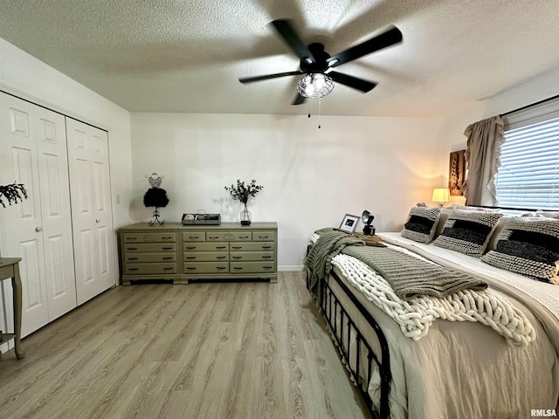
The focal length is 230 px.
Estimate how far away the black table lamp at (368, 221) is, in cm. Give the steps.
Opposite edges: (366, 210), (368, 235)
True size ≈ 30.2 cm
Size in the image = √((368 - 366)² + (235 - 210)²) = 25 px
Distance from the camera = focal length · true size / size in the image = 230 · 30.2 / 25 = 277.8 cm
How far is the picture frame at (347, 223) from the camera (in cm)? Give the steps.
Opposite edges: (353, 214), (346, 232)
True size ≈ 24.6 cm
Size in the image = √((353 - 346)² + (232 - 214)²) = 19 px
Distance from the camera = focal length · true size / size in the image = 230 · 24.6 / 19 = 297.8 cm
